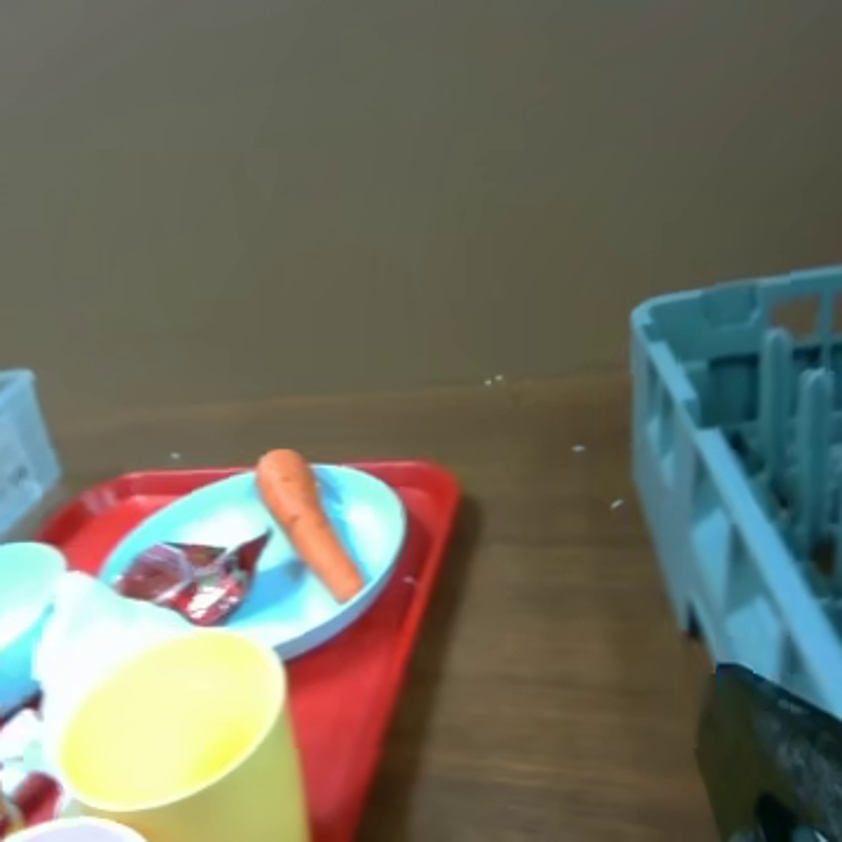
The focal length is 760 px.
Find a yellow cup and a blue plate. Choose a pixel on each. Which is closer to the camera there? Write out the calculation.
Yellow cup: at (171, 747), depth ~ 28.4 cm
Blue plate: at (291, 616), depth ~ 40.5 cm
Compare the depths: 28.4 < 40.5
Closer: yellow cup
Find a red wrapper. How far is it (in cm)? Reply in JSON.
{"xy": [188, 576], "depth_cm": 41.3}
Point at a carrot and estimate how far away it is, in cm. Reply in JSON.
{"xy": [286, 478], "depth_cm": 47.3}
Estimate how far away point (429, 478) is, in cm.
48.8
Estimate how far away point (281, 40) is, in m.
0.570
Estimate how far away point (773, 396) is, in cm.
39.0
